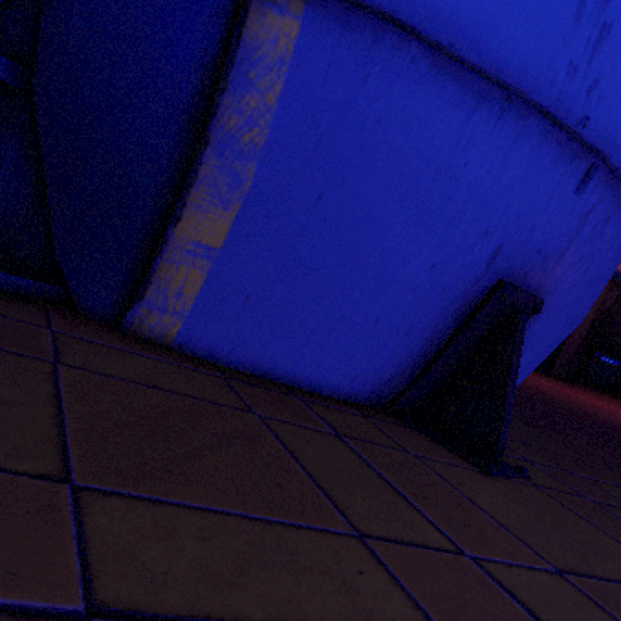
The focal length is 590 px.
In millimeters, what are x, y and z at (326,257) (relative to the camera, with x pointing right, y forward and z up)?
(55, 2921, 247)

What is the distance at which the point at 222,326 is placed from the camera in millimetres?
2973

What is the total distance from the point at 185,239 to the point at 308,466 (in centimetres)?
123

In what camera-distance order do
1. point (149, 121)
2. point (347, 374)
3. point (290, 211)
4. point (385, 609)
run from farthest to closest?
1. point (347, 374)
2. point (290, 211)
3. point (149, 121)
4. point (385, 609)

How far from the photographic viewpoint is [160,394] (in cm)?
224

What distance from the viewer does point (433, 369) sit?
357cm

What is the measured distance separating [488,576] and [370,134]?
6.03 ft

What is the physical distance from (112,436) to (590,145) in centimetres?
288

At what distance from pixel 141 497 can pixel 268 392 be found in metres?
1.57

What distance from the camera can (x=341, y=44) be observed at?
102 inches

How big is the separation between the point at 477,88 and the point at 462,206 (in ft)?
1.71

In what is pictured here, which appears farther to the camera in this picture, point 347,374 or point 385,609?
point 347,374

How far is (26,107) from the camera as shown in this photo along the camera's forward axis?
8.92 feet

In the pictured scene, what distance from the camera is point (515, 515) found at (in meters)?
2.68

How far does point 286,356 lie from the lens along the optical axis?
317cm

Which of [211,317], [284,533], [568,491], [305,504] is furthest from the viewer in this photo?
[568,491]

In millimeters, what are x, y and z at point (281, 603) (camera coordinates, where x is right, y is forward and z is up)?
(-69, 1249, -643)

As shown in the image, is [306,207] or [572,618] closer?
[572,618]

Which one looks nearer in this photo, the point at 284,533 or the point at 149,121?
the point at 284,533

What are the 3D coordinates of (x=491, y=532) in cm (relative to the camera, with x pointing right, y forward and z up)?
(66, 233, -85)

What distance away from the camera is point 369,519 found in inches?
76.0

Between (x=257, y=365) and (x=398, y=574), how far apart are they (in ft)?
5.53

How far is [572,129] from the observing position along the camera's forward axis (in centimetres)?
325
